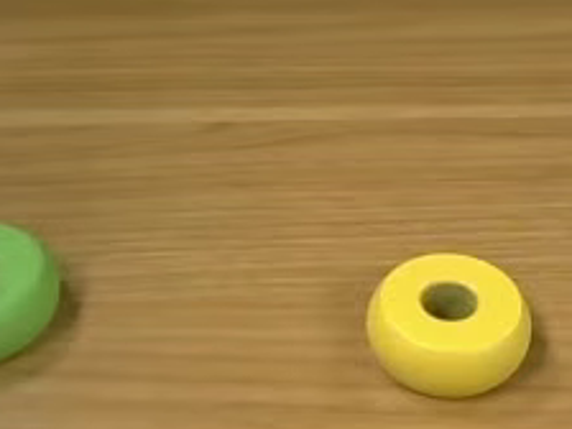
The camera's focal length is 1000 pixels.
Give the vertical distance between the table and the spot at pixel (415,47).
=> 0.0 centimetres
